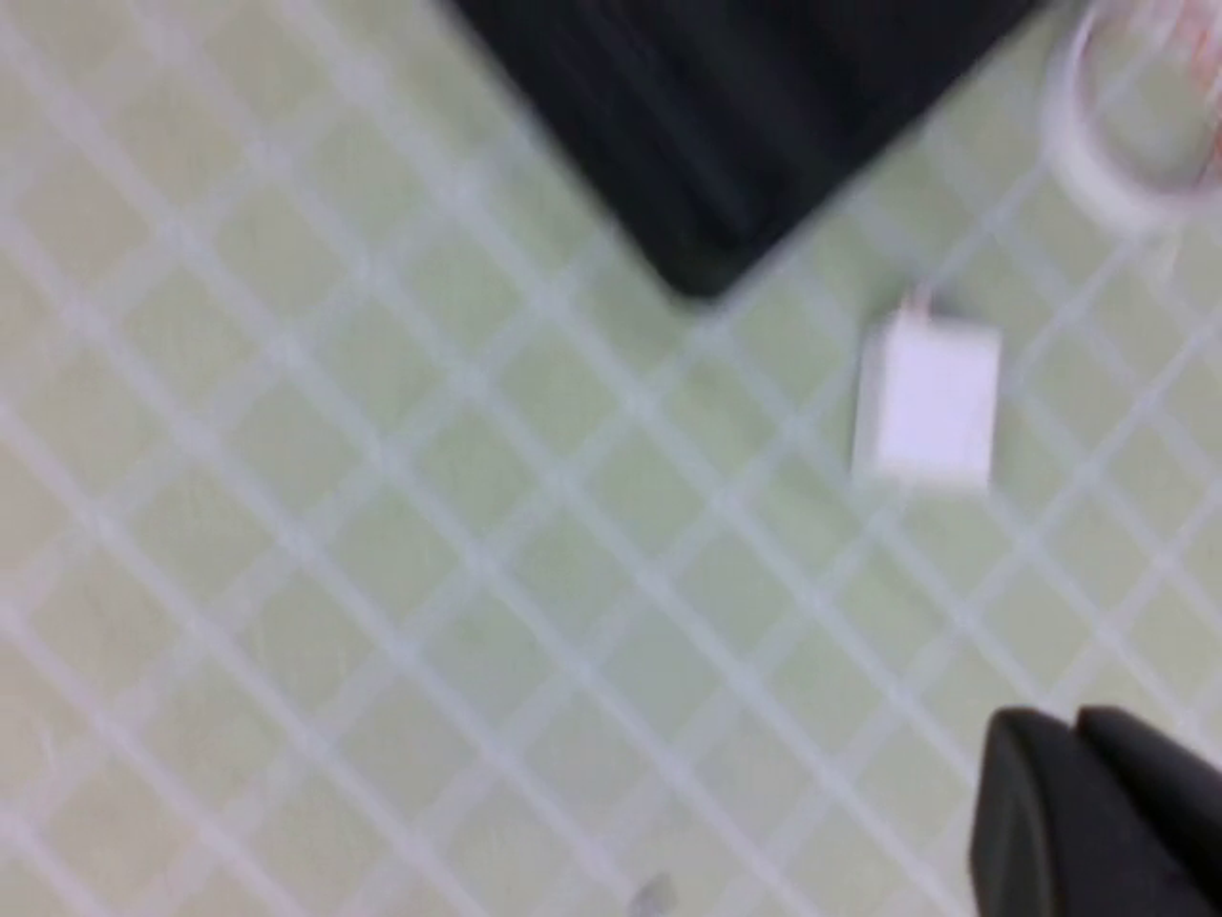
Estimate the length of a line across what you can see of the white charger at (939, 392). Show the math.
Actual span ≈ 5.1 cm
Endpoints: (857, 383), (998, 399)
Apparent span = √((998 - 857)² + (399 - 383)²) = 142 px
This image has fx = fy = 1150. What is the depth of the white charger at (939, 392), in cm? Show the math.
Depth = focal length × actual span / apparent span = 1150 × 5.1 / 142 = 41.3 cm
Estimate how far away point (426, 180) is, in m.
0.413
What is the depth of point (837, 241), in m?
0.451
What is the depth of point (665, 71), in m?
0.405
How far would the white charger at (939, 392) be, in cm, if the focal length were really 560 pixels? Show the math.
Depth = focal length × actual span / apparent span = 560 × 5.1 / 142 = 20.1 cm
